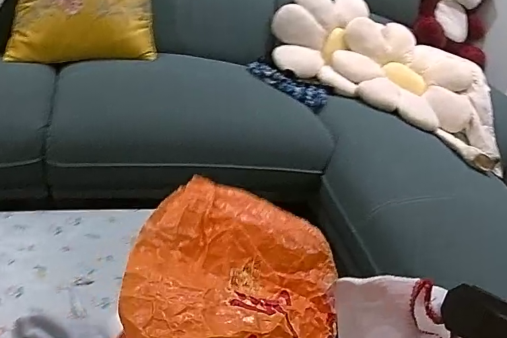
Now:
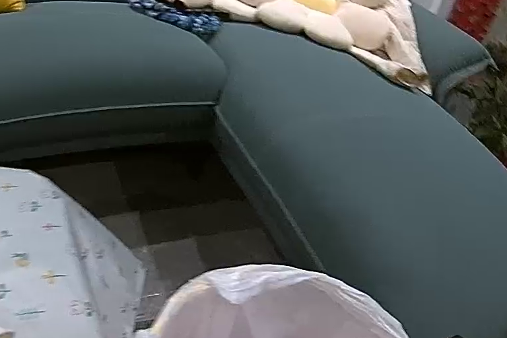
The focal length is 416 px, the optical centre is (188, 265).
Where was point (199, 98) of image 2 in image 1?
[309, 167]
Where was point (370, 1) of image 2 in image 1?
[455, 85]
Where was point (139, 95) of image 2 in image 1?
[261, 158]
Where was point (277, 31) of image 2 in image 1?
[374, 108]
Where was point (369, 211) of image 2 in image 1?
[447, 281]
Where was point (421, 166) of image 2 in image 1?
[490, 246]
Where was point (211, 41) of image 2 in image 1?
[319, 113]
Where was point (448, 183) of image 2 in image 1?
out of view
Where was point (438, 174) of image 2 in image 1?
[503, 254]
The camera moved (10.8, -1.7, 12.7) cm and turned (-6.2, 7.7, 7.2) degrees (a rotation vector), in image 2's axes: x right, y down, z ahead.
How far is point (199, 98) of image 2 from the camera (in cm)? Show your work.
Match in image 1: (309, 167)
Lens distortion: too large to triangulate
Depth by eye ~ 86.2 cm
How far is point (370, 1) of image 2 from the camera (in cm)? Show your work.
Match in image 1: (455, 85)
Lens distortion: too large to triangulate
Depth by eye ~ 102.8 cm
